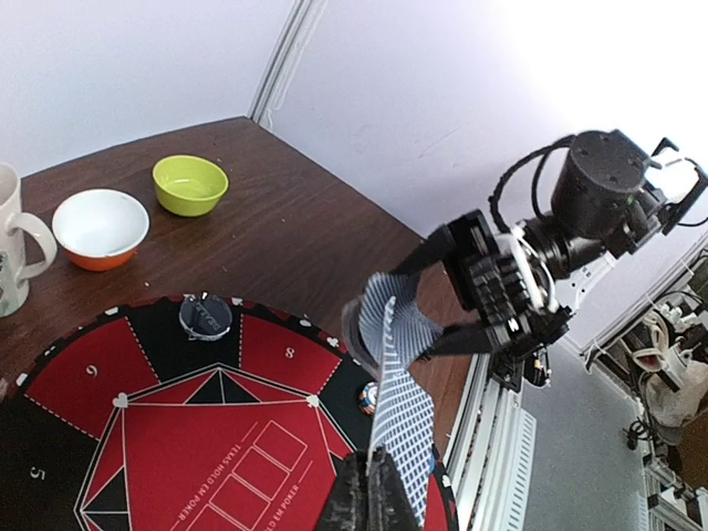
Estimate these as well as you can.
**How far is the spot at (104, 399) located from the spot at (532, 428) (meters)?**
0.584 meters

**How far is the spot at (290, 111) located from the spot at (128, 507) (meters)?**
0.863 meters

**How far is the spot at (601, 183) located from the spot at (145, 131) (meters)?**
0.702 meters

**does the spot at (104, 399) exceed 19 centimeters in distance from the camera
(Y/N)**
Y

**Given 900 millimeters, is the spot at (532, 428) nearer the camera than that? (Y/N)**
Y

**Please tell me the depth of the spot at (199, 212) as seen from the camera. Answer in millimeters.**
487 millimeters

